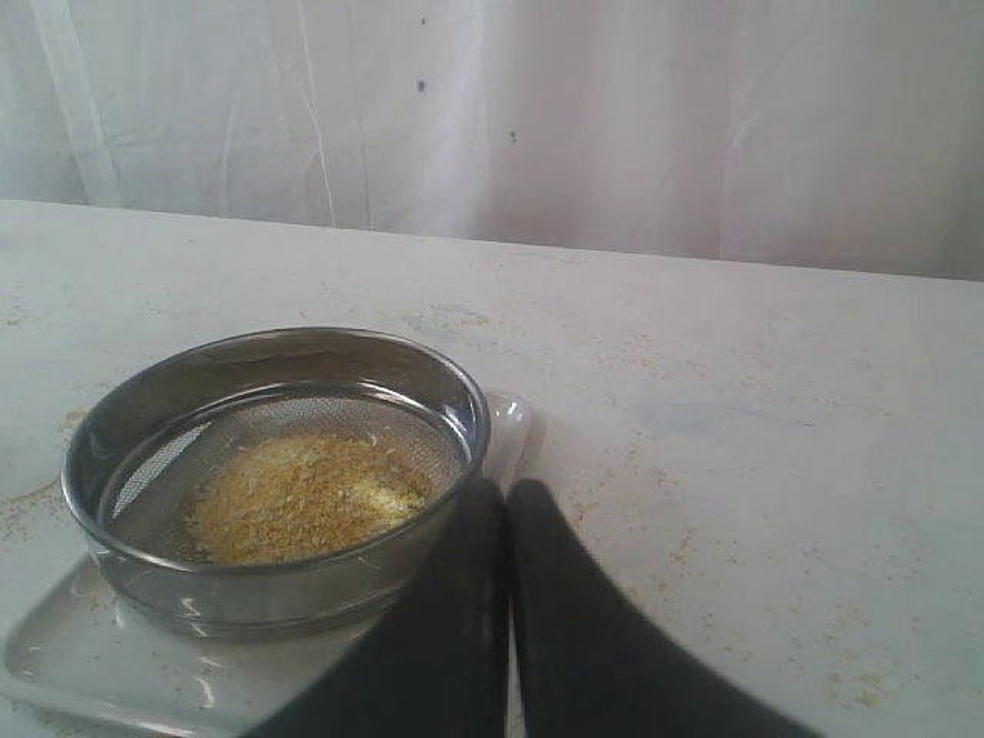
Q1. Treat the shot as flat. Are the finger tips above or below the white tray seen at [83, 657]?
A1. Above.

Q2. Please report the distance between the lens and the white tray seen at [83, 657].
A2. 32.6 centimetres.

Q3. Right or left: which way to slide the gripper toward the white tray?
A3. Left.

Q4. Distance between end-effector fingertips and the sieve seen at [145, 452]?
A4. 36.6 centimetres.

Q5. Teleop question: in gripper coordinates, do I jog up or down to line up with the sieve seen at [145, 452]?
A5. Down.

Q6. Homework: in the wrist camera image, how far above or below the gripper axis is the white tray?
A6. Down: 16.8 centimetres.

